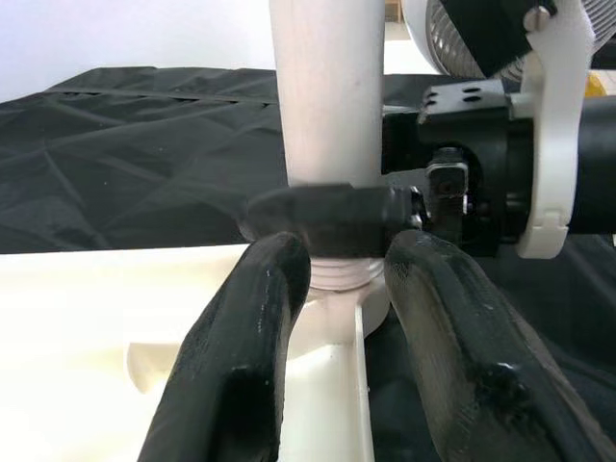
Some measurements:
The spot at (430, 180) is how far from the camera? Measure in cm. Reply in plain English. Roughly 12.7 cm from the viewpoint.
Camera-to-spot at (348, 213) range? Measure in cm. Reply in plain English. That's 12.9 cm.
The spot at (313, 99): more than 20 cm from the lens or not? no
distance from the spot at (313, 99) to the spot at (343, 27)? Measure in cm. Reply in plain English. Close to 2.4 cm.
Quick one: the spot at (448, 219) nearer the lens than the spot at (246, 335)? no
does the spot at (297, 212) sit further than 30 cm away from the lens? no
